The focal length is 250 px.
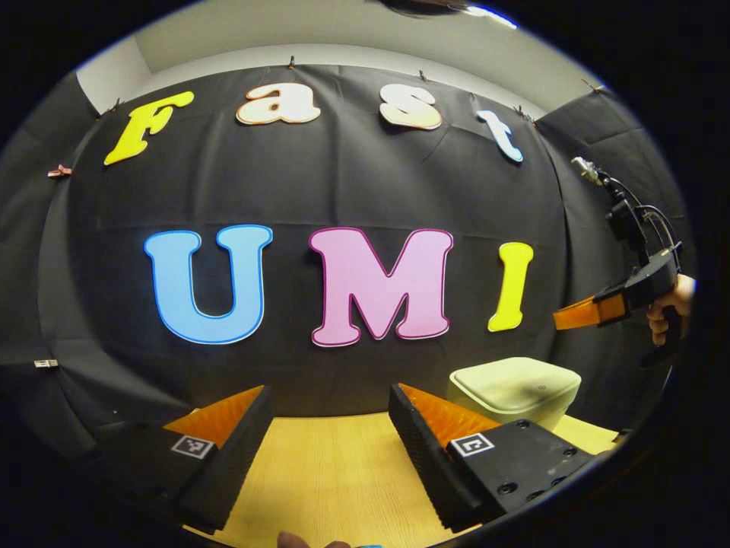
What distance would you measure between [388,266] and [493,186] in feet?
1.548

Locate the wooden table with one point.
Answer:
(333,473)

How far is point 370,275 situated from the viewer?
0.549m

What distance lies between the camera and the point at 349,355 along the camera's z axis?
0.562 metres

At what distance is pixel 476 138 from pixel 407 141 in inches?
11.47

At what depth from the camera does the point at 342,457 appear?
0.425 metres

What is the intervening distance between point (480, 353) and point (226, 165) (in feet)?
3.006

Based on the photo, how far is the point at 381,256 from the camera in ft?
1.839

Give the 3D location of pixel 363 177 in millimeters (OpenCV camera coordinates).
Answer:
(3, -267, 557)

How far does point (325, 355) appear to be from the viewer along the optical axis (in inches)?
21.79

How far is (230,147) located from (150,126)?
38.8 cm

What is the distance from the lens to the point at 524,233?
26.61 inches

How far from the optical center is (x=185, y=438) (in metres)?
0.052

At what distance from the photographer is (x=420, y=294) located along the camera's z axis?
0.577m

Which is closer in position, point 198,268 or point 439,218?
point 198,268

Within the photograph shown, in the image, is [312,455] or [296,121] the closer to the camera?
[312,455]

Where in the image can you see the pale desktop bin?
[515, 389]

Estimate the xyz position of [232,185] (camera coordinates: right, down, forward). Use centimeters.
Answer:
(-31.1, -24.8, 48.8)
